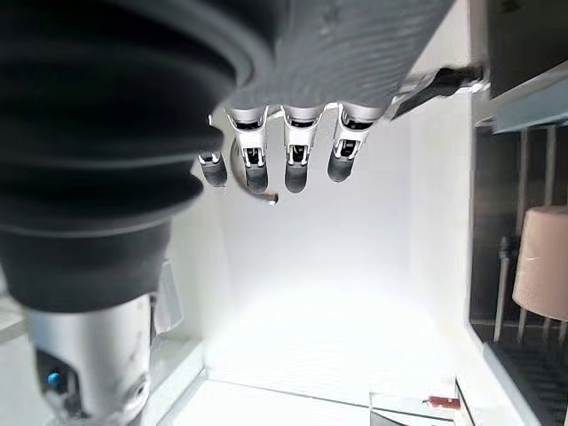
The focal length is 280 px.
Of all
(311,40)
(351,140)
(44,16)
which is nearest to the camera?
(44,16)

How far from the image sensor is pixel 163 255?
0.222ft

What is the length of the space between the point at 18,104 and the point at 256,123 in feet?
0.317

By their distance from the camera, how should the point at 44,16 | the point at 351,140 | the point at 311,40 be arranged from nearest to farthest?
1. the point at 44,16
2. the point at 311,40
3. the point at 351,140

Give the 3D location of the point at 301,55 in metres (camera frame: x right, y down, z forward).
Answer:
(0.007, -0.041, 0.066)

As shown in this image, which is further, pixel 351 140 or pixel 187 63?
pixel 351 140

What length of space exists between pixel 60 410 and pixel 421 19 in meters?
0.115

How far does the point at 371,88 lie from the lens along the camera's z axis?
83 millimetres

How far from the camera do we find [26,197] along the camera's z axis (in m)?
0.045

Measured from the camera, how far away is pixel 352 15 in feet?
0.199

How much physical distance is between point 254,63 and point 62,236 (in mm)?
53

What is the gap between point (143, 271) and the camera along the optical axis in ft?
0.200

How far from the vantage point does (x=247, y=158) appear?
0.163m

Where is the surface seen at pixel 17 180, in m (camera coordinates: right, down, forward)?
(-0.040, -0.007, 0.044)

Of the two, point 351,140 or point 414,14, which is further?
point 351,140

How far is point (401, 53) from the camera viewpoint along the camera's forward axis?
7.1 centimetres

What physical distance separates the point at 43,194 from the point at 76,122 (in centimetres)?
1.3

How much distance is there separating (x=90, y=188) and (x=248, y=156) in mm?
118

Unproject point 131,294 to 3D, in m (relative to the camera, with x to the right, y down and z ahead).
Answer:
(-0.030, 0.014, 0.060)

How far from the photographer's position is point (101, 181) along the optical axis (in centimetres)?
5.0

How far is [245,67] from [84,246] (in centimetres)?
5.0

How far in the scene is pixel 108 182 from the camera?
0.050 metres
